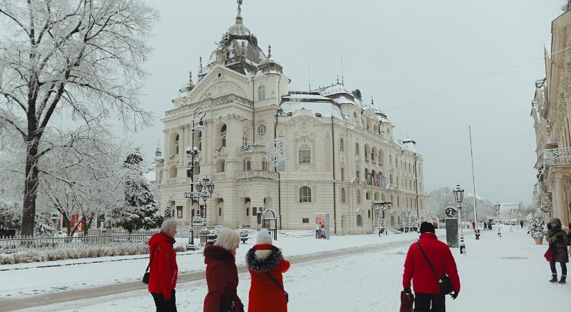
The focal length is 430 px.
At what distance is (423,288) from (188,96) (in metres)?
54.0

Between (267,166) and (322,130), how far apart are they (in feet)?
26.3

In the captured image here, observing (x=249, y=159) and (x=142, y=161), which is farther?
(x=249, y=159)

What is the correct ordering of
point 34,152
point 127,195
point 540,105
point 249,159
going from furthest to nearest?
point 249,159 > point 540,105 > point 127,195 > point 34,152

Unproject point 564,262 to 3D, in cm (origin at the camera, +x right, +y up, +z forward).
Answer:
(747, -285, 1165)

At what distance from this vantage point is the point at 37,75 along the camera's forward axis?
19.3m

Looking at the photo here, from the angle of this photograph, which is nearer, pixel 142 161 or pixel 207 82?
pixel 142 161

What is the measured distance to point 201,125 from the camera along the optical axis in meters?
26.8

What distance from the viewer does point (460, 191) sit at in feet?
84.4

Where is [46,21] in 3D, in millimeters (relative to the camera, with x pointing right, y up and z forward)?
(-10963, 6131, 19906)

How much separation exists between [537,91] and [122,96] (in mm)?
37918

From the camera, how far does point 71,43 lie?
19406 mm

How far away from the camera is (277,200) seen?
4994 centimetres

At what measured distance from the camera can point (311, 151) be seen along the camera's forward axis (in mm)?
52062

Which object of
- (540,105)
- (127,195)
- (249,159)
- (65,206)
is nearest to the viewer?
(65,206)

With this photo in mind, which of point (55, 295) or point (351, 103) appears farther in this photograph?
point (351, 103)

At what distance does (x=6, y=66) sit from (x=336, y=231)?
1540 inches

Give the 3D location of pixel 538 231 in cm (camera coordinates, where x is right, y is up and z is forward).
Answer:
(1643, -493, 2828)

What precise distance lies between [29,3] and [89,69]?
3.93m

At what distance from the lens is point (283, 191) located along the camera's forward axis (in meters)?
50.3

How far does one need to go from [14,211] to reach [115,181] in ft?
39.3

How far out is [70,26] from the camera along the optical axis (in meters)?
20.4

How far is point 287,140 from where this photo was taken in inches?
2026
